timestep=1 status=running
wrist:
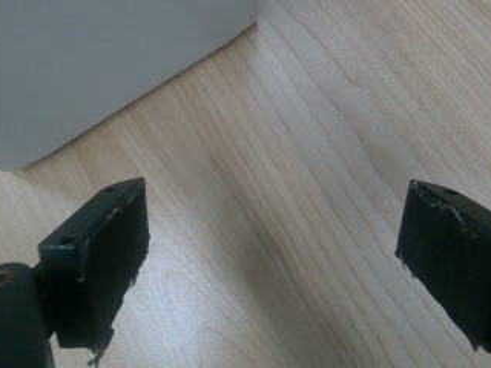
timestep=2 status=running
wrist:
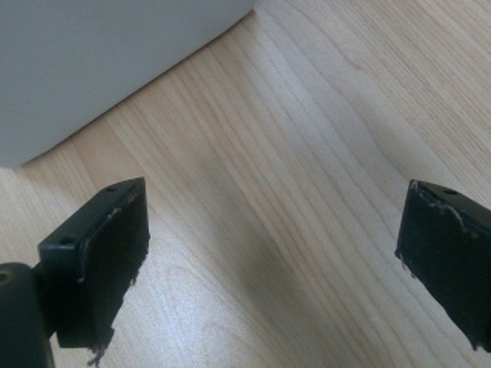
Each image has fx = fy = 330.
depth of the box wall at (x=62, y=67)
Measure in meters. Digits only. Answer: 0.123
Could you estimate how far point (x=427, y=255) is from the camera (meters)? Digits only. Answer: 0.087
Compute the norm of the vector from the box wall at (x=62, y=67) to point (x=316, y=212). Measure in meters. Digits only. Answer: 0.120
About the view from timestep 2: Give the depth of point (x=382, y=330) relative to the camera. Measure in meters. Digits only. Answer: 0.143
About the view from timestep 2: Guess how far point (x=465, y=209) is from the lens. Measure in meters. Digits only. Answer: 0.076
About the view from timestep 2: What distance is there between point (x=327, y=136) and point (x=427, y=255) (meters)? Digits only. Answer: 0.084
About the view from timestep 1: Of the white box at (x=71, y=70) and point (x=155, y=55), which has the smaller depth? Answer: white box at (x=71, y=70)
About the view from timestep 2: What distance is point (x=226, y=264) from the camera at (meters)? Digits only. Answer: 0.151
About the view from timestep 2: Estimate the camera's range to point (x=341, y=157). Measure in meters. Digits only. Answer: 0.158
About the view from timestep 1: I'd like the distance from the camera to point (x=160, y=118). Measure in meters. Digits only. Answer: 0.170
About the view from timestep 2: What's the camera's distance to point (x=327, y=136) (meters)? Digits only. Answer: 0.160
